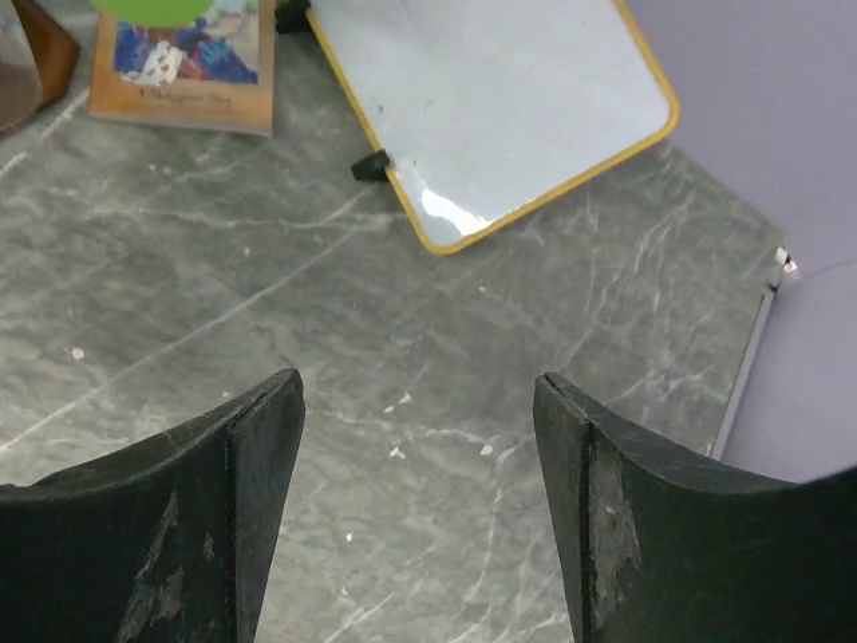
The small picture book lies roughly 37.9 cm from the fingertips.
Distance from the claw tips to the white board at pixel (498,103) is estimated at 31.1 cm.
